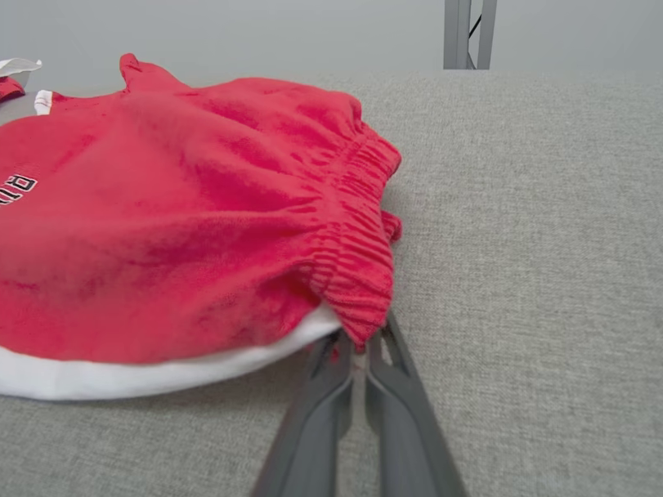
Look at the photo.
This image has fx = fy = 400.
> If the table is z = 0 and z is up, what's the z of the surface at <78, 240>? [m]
It's 0.031 m up.
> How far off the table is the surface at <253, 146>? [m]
Its height is 0.047 m.
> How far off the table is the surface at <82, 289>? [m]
It's 0.018 m up.
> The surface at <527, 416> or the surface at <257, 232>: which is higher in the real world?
The surface at <257, 232> is higher.
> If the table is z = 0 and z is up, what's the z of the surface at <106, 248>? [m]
It's 0.032 m up.
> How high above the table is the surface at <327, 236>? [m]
Its height is 0.046 m.
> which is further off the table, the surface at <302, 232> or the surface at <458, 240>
It's the surface at <302, 232>.
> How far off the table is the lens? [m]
The camera is at 0.112 m.
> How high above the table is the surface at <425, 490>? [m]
It's 0.051 m up.
